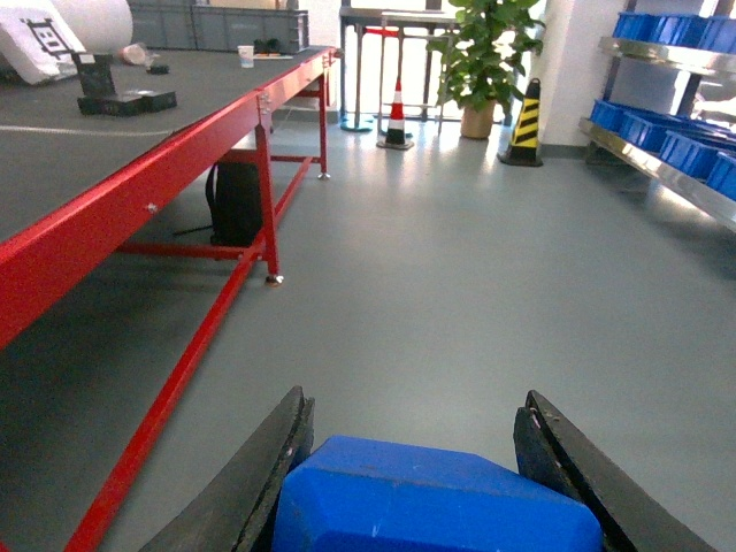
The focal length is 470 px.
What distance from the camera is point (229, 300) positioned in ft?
5.536

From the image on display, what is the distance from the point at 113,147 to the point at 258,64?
1466 millimetres

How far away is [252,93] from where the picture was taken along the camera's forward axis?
1556 mm

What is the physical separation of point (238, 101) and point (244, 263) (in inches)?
26.60

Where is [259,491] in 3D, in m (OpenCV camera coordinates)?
(-0.017, 0.030, 0.068)

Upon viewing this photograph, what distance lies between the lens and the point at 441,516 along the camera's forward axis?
6.2 cm

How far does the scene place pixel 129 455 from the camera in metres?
1.094

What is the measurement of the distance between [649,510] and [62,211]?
81.4 centimetres

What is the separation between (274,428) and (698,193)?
2814 mm

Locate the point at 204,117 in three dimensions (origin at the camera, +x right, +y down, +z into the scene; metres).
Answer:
(-0.453, -0.446, 1.210)

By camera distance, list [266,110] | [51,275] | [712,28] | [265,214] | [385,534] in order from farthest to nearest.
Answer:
[712,28]
[265,214]
[266,110]
[51,275]
[385,534]

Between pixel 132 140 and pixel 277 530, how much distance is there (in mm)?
1126

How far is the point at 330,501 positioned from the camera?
0.065 m

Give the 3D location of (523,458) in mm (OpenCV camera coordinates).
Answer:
(30, 34, 94)

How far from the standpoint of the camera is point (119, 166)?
860mm

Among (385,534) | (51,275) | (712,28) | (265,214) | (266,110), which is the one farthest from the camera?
(712,28)

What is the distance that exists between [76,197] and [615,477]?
0.856 metres

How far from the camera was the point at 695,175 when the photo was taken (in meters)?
2.456

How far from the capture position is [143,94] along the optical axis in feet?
4.001

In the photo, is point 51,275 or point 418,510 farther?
point 51,275

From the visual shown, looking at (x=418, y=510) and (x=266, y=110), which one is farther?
(x=266, y=110)

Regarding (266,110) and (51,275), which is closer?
(51,275)

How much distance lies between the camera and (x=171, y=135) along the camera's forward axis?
106.2 centimetres
